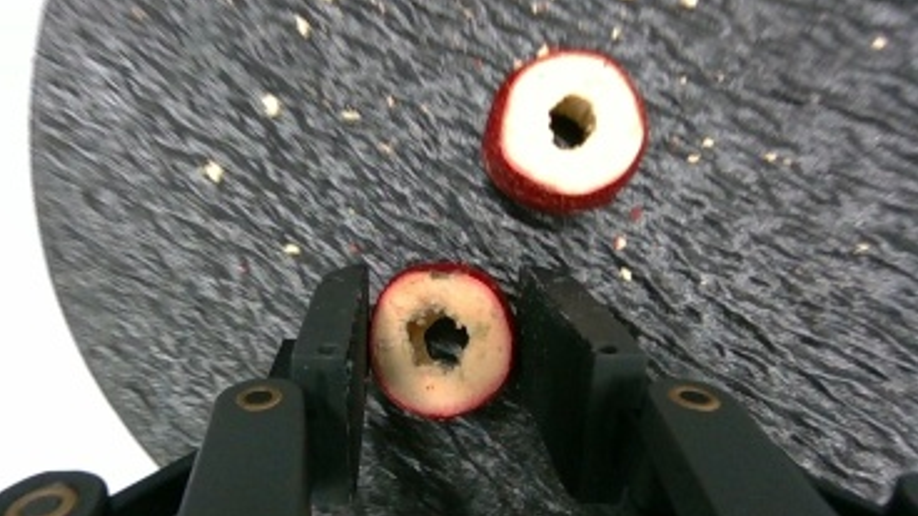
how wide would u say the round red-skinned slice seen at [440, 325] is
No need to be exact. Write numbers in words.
Twenty-two millimetres.
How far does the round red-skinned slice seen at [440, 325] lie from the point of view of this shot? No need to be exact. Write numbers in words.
Ninety-three millimetres.
